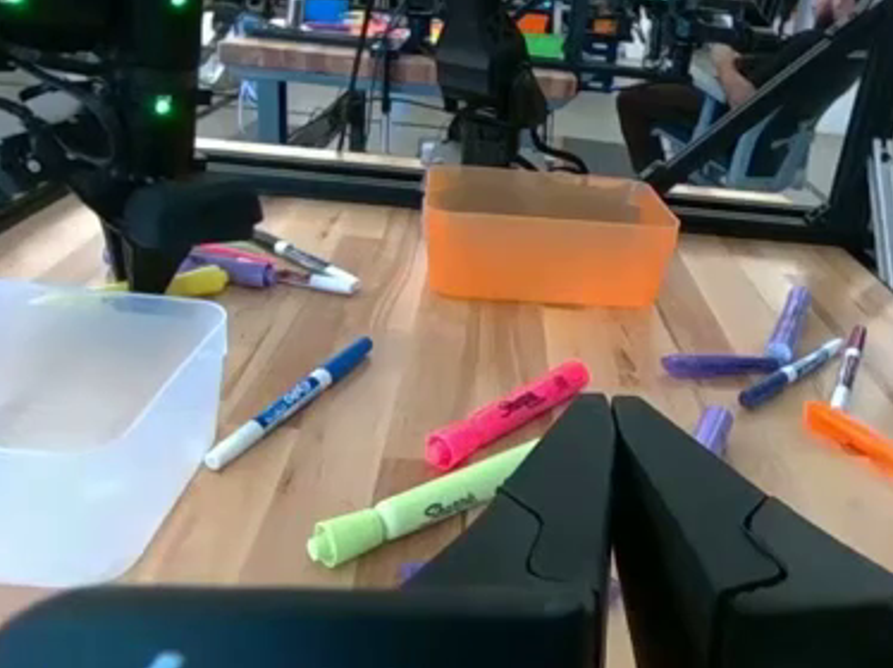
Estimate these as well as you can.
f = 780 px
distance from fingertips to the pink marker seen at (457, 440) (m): 0.28
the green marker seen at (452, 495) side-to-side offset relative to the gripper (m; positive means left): 0.05
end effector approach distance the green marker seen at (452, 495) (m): 0.20
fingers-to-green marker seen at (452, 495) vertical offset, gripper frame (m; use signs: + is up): -0.14
